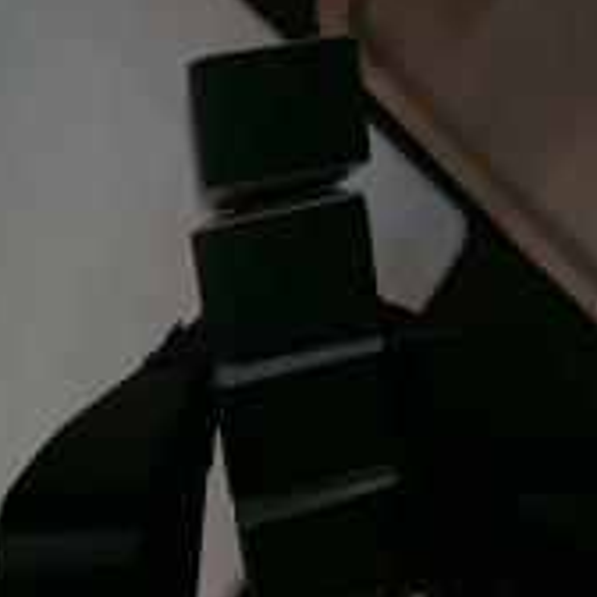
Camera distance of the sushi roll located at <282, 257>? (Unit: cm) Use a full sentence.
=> The sushi roll located at <282, 257> appears at a camera distance of 10.9 cm.
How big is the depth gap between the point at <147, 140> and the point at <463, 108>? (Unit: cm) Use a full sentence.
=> The distance from the camera to the point at <147, 140> minus the distance to the point at <463, 108> comes out to 4.0 cm.
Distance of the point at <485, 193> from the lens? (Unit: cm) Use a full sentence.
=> Looking through the camera, the point at <485, 193> is about 22.2 cm away.
